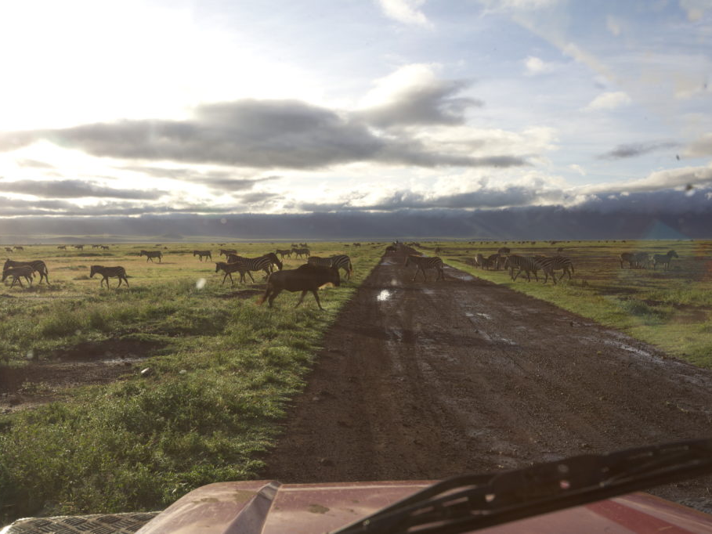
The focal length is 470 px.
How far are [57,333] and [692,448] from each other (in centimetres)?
1534

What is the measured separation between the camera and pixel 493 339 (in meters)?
12.8

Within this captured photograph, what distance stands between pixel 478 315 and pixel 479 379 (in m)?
8.26

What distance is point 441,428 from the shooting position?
22.0 ft

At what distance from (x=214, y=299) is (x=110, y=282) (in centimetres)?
1859

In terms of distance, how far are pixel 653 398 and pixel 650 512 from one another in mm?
6678

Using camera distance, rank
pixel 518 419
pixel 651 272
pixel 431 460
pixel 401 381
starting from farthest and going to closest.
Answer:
pixel 651 272, pixel 401 381, pixel 518 419, pixel 431 460

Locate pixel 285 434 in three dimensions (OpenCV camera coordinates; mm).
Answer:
(-1000, 2391, 6662)

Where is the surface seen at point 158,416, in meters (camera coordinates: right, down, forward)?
(-2.89, 2.19, 6.91)

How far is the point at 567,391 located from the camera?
8287mm

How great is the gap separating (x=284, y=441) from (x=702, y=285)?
3184 cm

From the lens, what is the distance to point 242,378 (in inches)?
357

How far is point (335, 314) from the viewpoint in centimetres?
1721

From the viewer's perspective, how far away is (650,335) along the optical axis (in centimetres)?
1294

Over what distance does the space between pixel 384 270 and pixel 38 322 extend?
28.3m

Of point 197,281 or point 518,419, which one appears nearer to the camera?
point 518,419

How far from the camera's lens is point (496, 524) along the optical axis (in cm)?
132

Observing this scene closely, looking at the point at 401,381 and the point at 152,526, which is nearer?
the point at 152,526

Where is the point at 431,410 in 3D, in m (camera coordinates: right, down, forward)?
(1.22, 2.31, 7.47)

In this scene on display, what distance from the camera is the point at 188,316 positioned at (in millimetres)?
15479

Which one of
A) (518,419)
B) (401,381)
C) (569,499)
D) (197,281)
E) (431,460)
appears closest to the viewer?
(569,499)

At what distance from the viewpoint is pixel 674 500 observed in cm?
476

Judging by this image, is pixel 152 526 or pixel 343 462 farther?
pixel 343 462
